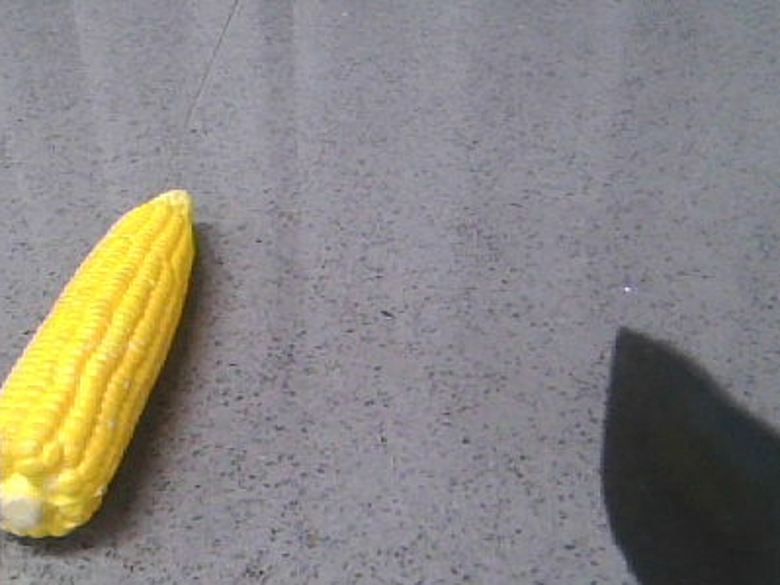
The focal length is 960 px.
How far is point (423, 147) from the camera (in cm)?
53.2
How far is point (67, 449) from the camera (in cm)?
30.9
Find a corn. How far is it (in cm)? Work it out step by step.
Position in the image: (65, 409)
Endpoints: (35, 333), (150, 386)
Apparent span = √((150 - 35)² + (386 - 333)²) = 127 px
Actual span ≈ 4.6 cm
Depth = focal length × actual span / apparent span = 960 × 4.6 / 127 = 34.8 cm
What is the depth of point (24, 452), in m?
0.305
